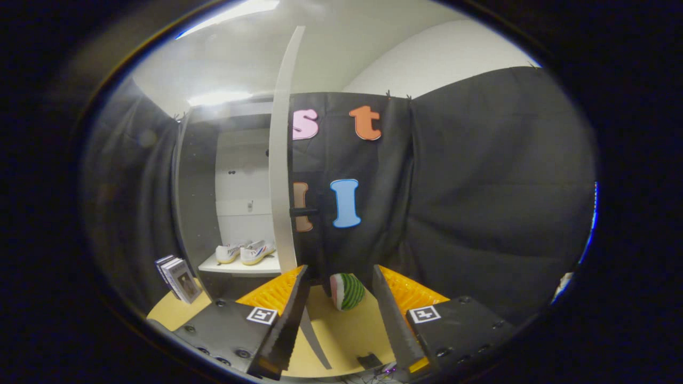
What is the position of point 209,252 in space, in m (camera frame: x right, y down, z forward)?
(-0.522, 0.236, 0.489)

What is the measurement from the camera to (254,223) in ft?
2.29

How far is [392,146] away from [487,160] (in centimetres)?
55.2

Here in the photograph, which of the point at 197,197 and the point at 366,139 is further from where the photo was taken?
the point at 366,139

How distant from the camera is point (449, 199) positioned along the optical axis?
0.72 m

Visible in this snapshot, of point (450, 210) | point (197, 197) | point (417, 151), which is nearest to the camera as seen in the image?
point (197, 197)

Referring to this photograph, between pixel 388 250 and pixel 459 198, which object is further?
pixel 388 250

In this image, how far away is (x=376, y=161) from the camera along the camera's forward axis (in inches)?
38.53

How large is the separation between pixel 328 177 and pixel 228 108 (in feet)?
2.21

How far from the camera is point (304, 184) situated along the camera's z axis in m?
0.97

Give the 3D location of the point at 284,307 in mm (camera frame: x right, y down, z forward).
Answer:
(-36, 72, 78)

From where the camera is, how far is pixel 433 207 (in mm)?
818

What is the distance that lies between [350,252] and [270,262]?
61.0cm

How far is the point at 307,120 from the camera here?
0.92 meters

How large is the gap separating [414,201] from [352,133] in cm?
57.4

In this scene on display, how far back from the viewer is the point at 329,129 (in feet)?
3.12

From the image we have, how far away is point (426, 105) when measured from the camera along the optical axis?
81.2 cm

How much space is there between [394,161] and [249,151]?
76.3 cm

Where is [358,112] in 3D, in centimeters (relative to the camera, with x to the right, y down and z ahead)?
(7.7, -60.6, 94.4)

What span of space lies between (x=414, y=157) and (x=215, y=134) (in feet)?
3.48

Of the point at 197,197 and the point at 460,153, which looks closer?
the point at 197,197

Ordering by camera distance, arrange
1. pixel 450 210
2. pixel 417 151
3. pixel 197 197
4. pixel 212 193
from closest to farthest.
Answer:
pixel 197 197 < pixel 212 193 < pixel 450 210 < pixel 417 151

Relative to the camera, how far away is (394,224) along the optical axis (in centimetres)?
102.4
